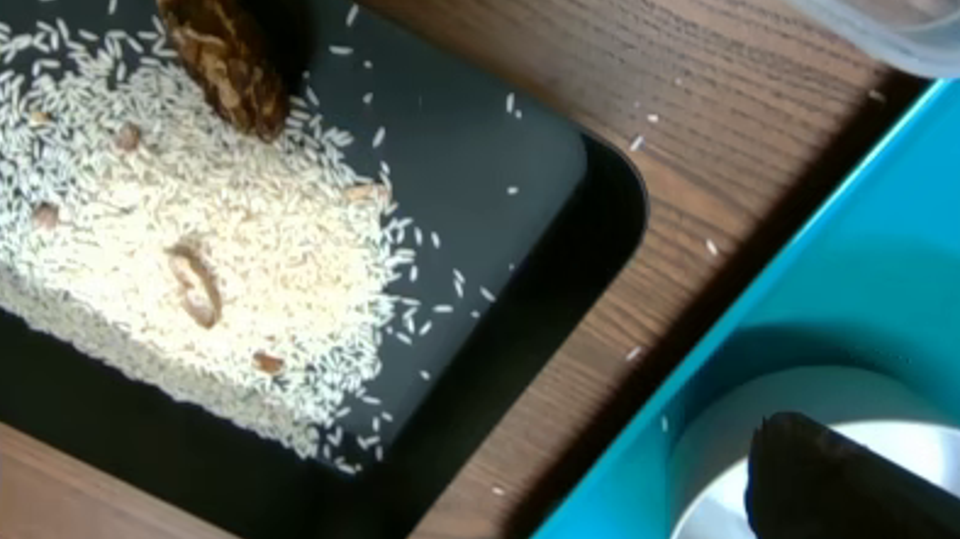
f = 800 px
1. distance from fingertips to the teal tray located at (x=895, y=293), in centimeters?
About 24.1cm straight-line.
